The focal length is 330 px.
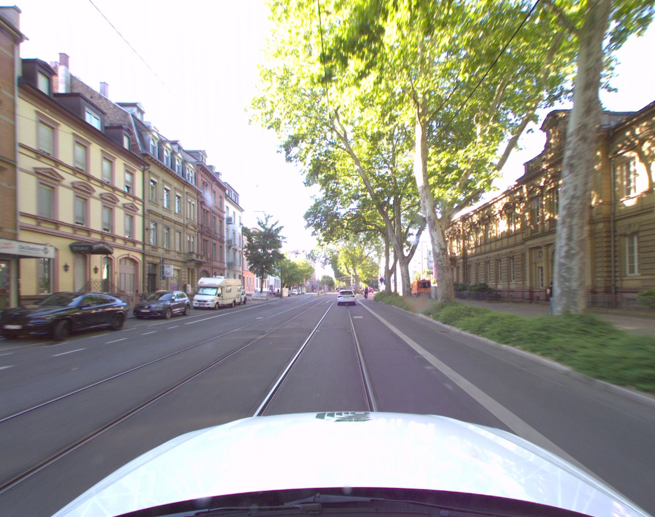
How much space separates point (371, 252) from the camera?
79998 mm

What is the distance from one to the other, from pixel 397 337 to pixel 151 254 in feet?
86.1

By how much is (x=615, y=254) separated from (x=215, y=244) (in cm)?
4205

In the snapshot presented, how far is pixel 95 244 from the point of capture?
21408mm

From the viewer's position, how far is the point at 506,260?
3143 cm

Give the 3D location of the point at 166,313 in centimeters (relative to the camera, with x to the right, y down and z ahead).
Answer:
(-961, 331, 1999)

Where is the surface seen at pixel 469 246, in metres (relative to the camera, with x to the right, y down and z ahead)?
(17.67, -1.42, 40.70)

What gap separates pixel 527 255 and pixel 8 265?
110 ft

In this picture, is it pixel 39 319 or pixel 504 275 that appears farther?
pixel 504 275

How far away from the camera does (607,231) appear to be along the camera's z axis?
61.8ft

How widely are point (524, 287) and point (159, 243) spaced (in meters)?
33.1

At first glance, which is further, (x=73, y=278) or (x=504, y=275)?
(x=504, y=275)

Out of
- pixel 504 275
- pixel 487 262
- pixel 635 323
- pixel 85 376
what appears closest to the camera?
pixel 85 376

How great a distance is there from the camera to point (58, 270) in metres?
20.0

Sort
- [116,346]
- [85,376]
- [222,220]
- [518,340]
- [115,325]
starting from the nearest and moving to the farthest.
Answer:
[85,376], [518,340], [116,346], [115,325], [222,220]

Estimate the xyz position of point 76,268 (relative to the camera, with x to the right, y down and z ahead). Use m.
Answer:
(-15.99, 0.73, 21.72)

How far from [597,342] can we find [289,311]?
18258 mm

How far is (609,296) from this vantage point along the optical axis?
18.4 meters

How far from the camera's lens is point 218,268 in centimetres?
4644

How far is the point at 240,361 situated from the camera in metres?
6.78

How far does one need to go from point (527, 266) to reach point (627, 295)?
875cm

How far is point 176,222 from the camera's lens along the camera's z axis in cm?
3448

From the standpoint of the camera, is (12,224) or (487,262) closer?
(12,224)
